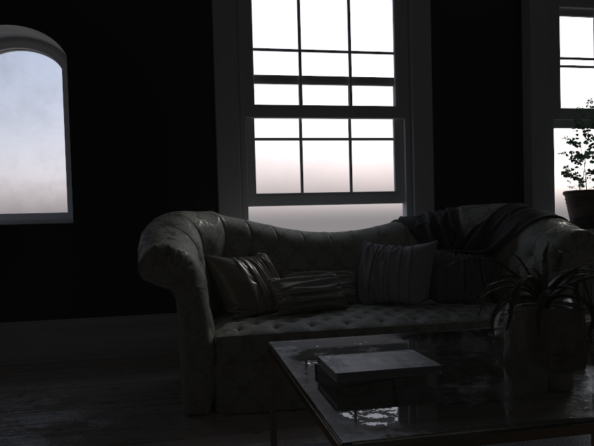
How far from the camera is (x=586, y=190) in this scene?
200 inches

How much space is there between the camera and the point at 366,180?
4.99 metres

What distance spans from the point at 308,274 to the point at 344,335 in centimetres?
87

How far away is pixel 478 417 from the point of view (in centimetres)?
132

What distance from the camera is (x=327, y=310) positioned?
3753 mm

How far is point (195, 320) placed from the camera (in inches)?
122

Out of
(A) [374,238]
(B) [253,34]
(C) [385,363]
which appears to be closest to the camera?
(C) [385,363]

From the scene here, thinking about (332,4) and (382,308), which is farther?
(332,4)

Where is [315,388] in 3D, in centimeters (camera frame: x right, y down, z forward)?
(5, 46, 160)

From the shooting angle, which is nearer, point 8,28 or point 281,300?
point 281,300

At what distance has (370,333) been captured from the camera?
3.30 metres

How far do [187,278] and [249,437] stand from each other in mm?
885

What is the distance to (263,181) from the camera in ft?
15.8

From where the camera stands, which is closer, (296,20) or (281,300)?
(281,300)

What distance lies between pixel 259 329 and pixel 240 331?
0.35ft

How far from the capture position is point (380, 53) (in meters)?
4.96

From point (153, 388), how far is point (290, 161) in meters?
2.16

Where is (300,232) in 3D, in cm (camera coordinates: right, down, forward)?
(3, 7, 435)

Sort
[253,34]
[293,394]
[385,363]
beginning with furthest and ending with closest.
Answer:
[253,34] > [293,394] > [385,363]

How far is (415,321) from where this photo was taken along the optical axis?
3409mm

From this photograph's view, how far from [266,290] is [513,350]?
215cm

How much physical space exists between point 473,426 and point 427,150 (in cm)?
394

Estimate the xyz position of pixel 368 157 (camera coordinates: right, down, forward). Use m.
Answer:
(0.62, -0.56, 5.00)
